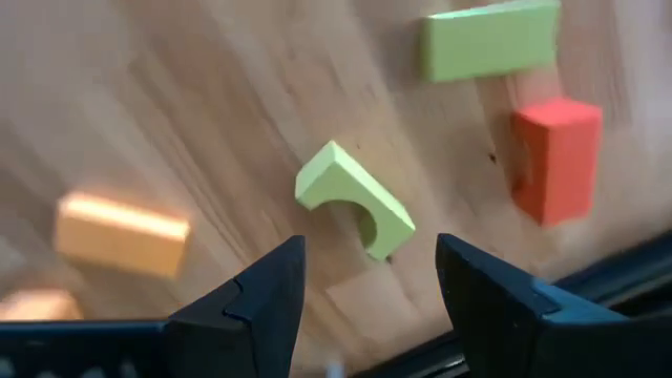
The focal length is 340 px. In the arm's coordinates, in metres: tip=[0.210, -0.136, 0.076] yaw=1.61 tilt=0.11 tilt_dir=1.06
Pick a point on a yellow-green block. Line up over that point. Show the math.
Yellow-green block: at (332, 179)
Going straight down, the gripper lands at: (352, 177)
Gap right in the image ≈ -0.010 m
Gap up in the image ≈ -0.001 m
Image right, in the arm's axes = (cos(yaw), sin(yaw)) = (cos(1.61), sin(1.61)) = (-0.039, 0.999)
Image up, in the arm's axes = (-sin(yaw), cos(yaw)) = (-0.999, -0.039)
Move = gap right * image right + gap up * image up = -0.010 * (-0.039, 0.999) + (-0.001) * (-0.999, -0.039) = (0.001, -0.010) m
Goal = tip + move = (0.210, -0.136) + (0.001, -0.010) = (0.211, -0.146) m
Length of the move = sqrt(0.001^2 + (-0.010)^2) = 0.010 m
Lined up to begin with (within 0.02 m)? 0.010 < 0.02, so yes
